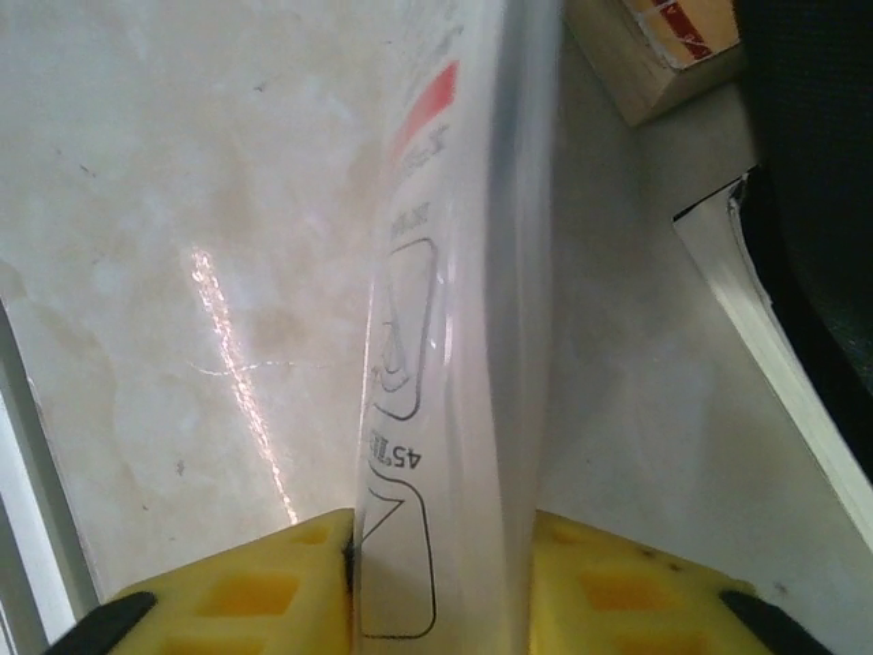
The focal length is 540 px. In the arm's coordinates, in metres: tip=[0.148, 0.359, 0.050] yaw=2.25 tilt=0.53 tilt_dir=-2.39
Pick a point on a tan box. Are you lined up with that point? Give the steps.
Tan box: at (656, 48)
Spot straight below the gripper: (440, 536)
Gap right in the image ≈ 0.045 m
Gap up in the image ≈ 0.097 m
Image right, in the arm's axes = (cos(yaw), sin(yaw)) = (cos(2.25), sin(2.25)) = (-0.628, 0.778)
Image up, in the arm's axes = (-sin(yaw), cos(yaw)) = (-0.778, -0.628)
Move = gap right · image right + gap up · image up = 0.045 · (-0.628, 0.778) + 0.097 · (-0.778, -0.628) = (-0.104, -0.026) m
Goal = tip + move = (0.148, 0.359) + (-0.104, -0.026) = (0.044, 0.333) m
Length of the move = √((-0.104)² + (-0.026)²) = 0.107 m
Lined up (within 0.02 m)? 0.107 ≥ 0.02, so no
